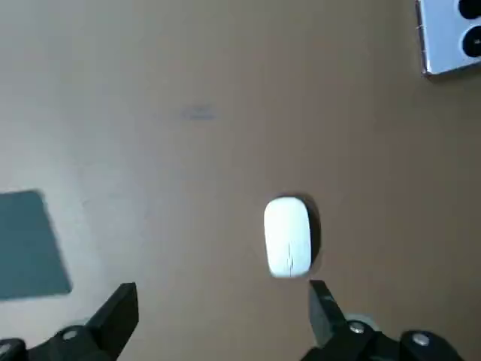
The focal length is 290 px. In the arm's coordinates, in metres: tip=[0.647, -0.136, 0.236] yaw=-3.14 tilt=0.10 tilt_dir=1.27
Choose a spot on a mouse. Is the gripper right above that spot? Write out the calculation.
Mouse: pixel (287, 236)
Where the gripper would land: (241, 185)
Error right in the picture ≈ 0.061 m
Error up in the picture ≈ -0.066 m
Picture right, in the arm's axes = (cos(yaw), sin(yaw)) = (cos(-3.14), sin(-3.14)) = (-1.000, -0.002)
Picture up, in the arm's axes = (-sin(yaw), cos(yaw)) = (0.002, -1.000)
Move = error right × picture right + error up × picture up = 0.061 × (-1.000, -0.002) + (-0.066) × (0.002, -1.000) = (-0.061, 0.066) m
Goal = tip + move = (0.647, -0.136) + (-0.061, 0.066) = (0.586, -0.070) m
Length of the move = √((-0.061)² + 0.066²) = 0.090 m
Lined up (within 0.02 m)? 0.090 ≥ 0.02, so no
